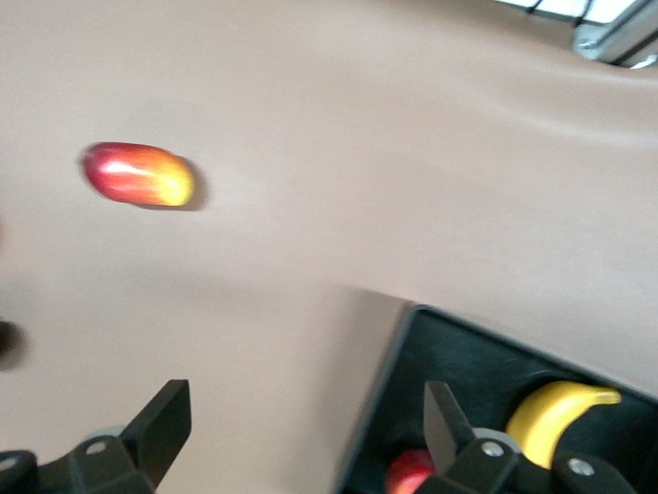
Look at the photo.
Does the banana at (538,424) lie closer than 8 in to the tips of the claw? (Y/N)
N
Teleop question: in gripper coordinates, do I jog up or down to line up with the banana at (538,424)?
down
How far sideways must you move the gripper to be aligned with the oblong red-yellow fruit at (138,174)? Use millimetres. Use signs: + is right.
-188
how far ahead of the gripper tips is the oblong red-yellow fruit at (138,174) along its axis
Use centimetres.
25.2
